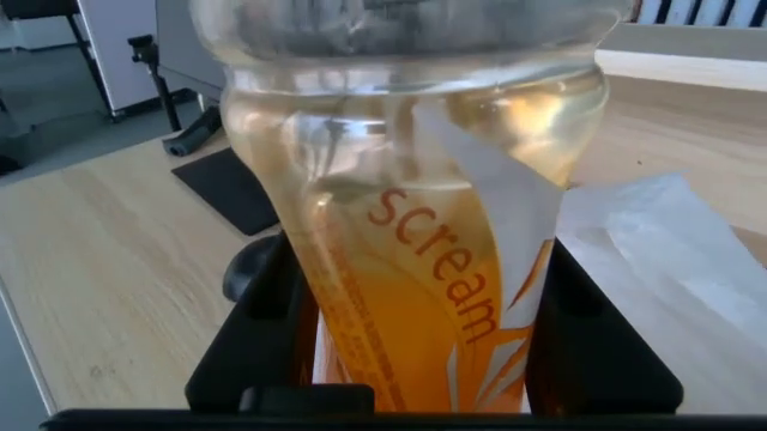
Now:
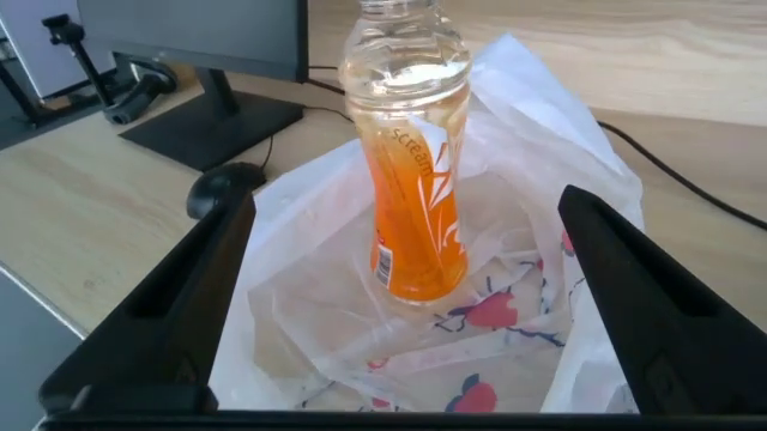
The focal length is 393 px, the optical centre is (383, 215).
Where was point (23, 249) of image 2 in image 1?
[43, 302]
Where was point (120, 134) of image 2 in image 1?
[173, 170]
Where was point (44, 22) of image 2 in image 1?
[130, 40]
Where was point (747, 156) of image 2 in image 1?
out of view
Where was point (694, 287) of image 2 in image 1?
on the gripper
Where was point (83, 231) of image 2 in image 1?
[108, 290]
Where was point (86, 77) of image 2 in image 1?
[158, 94]
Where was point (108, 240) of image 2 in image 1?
[131, 309]
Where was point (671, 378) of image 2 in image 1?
on the gripper
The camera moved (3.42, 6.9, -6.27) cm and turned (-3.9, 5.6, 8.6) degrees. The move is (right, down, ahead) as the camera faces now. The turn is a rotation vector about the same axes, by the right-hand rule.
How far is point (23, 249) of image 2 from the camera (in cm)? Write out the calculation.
Match in image 1: (43, 302)
Lens distortion: small
With the camera's turn undone = (43, 302) rotated by (3.9, -5.6, -8.6) degrees = (-6, 338)
Disparity in y = 338 − 249 = 89 px
Pixels from centre = 338 − 215 = 123 px
Depth = (focal length × move down − pixels from centre × move ahead) / disparity = (393 × 6.9 − 123 × (-6.27)) / 89 = (2711.7 − (-771.21)) / 89 = 3482.91 / 89 = 39.1 cm
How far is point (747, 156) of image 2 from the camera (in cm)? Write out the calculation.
Match in image 1: out of view, so can't triangulate
Estimated depth ≈ 35.1 cm
